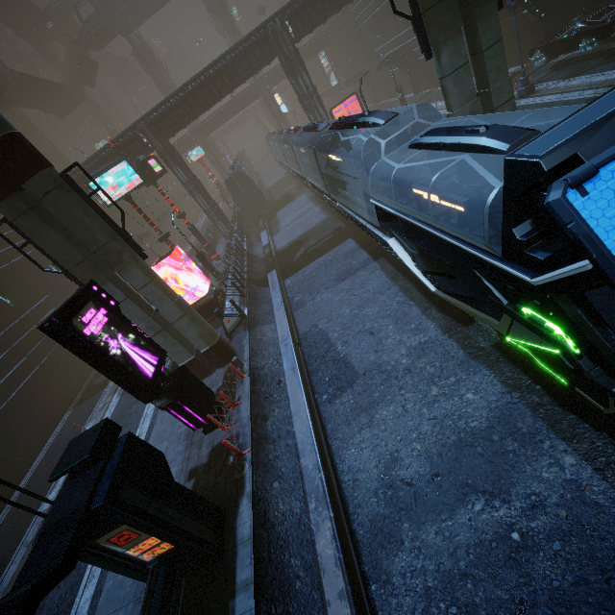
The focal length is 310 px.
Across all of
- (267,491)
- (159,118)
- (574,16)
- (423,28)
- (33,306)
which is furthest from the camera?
(159,118)

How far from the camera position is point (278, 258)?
23.5 metres

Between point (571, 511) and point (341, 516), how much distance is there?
457 cm

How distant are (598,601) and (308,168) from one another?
23.5m

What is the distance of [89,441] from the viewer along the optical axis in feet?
21.5

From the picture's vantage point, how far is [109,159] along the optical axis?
1045 inches

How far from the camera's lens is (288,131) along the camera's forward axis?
25781 mm

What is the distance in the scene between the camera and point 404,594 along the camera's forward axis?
598cm

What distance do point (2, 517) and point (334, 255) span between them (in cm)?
2105

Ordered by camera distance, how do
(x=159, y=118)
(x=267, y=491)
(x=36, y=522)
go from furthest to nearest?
(x=159, y=118) → (x=36, y=522) → (x=267, y=491)

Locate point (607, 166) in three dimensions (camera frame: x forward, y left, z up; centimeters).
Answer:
(313, -306, 143)

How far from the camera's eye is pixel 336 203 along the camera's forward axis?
1641cm

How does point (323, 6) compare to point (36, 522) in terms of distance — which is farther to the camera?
point (323, 6)

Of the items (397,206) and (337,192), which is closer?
(397,206)

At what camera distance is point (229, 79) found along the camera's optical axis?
25578mm

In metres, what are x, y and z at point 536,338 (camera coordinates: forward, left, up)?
(5.83, -4.34, -0.59)

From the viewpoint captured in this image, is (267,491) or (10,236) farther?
(10,236)

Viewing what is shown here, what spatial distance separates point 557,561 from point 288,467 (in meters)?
6.22

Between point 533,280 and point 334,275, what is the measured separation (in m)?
12.8

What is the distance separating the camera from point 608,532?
5.18 metres

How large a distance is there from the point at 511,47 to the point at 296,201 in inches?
823

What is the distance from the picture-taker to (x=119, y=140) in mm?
25953

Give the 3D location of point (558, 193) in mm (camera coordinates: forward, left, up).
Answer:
(3182, -2600, 1178)
